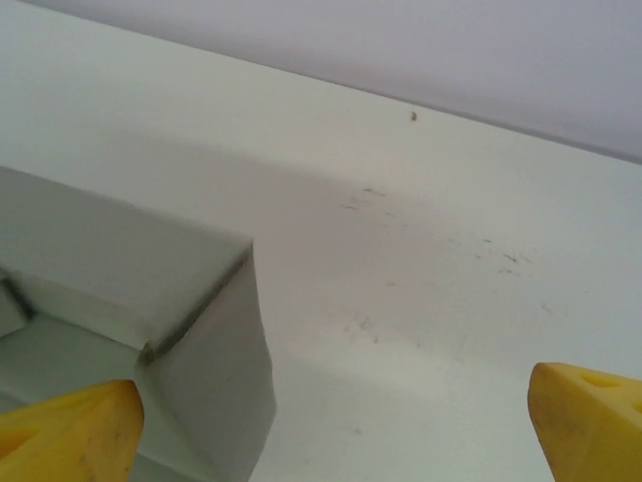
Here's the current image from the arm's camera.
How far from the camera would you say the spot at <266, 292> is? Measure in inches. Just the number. 12.7
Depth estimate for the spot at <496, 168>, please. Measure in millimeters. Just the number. 418
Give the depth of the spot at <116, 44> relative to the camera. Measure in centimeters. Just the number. 44.6
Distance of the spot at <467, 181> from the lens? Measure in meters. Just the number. 0.404
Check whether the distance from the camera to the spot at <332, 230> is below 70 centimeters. yes
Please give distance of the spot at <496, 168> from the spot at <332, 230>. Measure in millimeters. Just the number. 198
